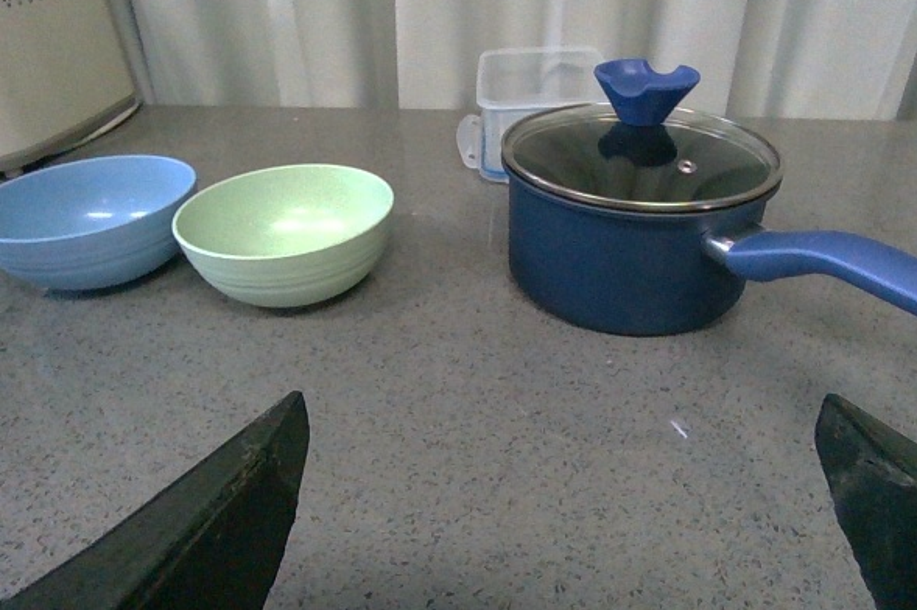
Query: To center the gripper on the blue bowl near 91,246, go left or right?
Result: Left.
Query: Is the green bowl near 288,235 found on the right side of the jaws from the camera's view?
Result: No.
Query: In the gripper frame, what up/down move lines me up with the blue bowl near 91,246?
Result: 100 mm down.
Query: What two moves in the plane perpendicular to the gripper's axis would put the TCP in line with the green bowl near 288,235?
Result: 158 mm left, 129 mm down.
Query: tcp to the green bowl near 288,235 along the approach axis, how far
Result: 317 mm.
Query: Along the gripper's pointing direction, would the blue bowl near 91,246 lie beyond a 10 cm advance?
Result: Yes.
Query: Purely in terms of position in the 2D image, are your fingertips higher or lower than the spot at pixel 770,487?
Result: Higher.
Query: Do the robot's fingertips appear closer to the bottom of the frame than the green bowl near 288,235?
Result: Yes.
